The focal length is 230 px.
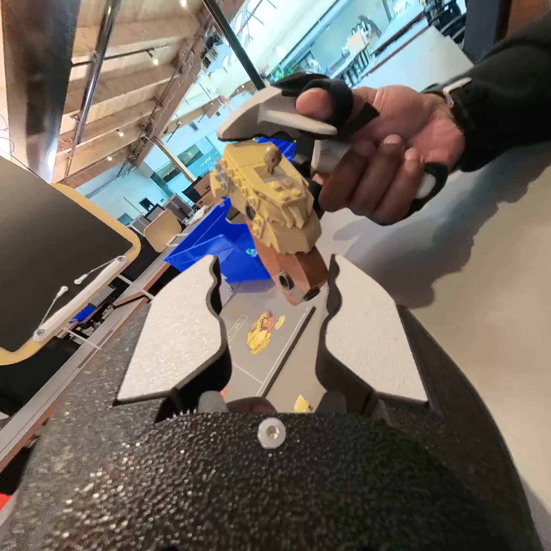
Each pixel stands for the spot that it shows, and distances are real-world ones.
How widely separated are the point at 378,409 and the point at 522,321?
0.14m

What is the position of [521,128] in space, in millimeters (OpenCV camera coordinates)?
(211, -126, 198)

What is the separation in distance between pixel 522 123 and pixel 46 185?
77.5cm

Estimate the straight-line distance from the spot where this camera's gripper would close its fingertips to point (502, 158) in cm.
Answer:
27.1

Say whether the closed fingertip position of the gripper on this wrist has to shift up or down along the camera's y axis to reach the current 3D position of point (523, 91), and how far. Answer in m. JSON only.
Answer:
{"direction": "up", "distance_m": 0.139}

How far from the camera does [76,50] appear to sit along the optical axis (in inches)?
125.23

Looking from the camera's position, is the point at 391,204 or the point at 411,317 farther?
the point at 391,204

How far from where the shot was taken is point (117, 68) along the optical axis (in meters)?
4.29

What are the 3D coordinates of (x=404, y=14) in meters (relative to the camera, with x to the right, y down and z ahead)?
(2.092, -4.233, 3.749)

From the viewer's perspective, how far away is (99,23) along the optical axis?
321.1 centimetres

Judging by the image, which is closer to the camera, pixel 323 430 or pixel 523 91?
pixel 323 430

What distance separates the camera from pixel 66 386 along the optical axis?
1233 mm

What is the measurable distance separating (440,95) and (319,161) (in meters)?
0.11

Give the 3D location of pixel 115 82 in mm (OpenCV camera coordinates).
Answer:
(-3100, -3751, 4487)

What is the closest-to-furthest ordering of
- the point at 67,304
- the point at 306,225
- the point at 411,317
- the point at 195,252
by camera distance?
the point at 411,317 < the point at 306,225 < the point at 195,252 < the point at 67,304

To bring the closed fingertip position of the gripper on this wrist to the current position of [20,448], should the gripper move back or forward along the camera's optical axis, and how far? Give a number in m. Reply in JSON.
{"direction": "forward", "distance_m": 0.939}

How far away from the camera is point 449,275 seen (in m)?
0.18

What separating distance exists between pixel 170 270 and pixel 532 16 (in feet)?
7.57

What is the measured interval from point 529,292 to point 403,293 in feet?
0.24

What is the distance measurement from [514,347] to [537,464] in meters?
0.06

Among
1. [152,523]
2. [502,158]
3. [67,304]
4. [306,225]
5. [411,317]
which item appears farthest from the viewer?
[67,304]

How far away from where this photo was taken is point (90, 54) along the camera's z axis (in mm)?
3364

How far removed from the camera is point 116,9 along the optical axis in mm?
2817

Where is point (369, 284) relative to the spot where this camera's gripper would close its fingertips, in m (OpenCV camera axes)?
(0.042, 0.015, -0.042)

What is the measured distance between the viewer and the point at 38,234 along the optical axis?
0.47m

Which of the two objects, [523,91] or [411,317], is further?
[523,91]

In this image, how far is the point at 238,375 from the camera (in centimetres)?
24.9
